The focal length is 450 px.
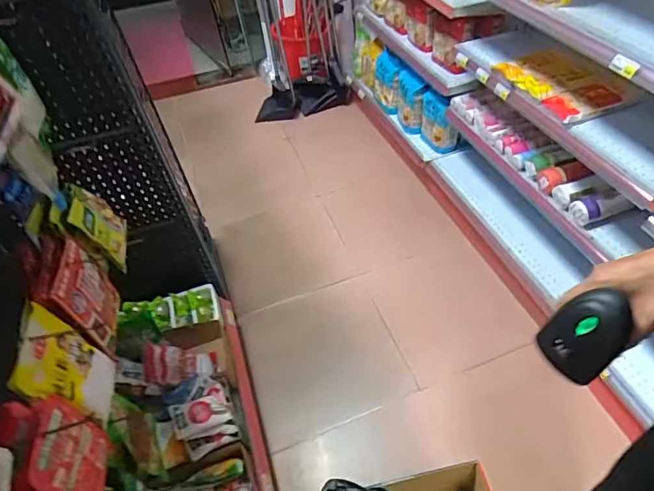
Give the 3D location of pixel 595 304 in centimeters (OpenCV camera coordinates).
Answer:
(24.5, 5.4, 38.9)

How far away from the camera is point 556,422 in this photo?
134.6cm

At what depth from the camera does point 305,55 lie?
2355 millimetres

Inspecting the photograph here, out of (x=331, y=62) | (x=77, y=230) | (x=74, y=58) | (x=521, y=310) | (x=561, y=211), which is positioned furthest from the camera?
(x=331, y=62)

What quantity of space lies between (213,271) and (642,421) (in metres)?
1.29

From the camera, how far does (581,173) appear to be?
4.395 feet

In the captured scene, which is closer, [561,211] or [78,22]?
[78,22]

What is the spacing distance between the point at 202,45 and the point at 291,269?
1.62 m

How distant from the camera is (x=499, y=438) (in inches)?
52.53

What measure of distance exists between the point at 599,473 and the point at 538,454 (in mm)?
179

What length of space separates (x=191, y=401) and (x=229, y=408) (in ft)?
0.31

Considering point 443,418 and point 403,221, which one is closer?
point 443,418

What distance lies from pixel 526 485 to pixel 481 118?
48.99 inches

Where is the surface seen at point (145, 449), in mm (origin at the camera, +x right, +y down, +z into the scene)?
(-352, 399, 919)

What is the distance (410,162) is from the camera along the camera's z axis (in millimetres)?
1962

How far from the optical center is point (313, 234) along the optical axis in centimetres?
181.5

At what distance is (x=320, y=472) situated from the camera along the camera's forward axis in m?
1.24

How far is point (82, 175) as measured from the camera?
1.13 meters

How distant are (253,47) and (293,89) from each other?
35.1 centimetres

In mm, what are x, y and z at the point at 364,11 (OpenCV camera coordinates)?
(184, -1129, 2159)

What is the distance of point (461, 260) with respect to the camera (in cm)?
162.6

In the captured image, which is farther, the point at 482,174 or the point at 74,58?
the point at 482,174

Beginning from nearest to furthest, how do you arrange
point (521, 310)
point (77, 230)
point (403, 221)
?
1. point (77, 230)
2. point (521, 310)
3. point (403, 221)
